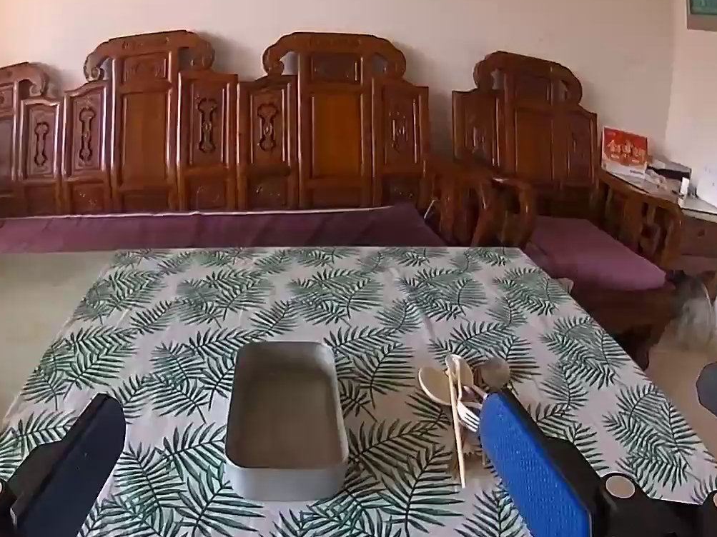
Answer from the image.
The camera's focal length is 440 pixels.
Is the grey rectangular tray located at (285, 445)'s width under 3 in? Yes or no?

No

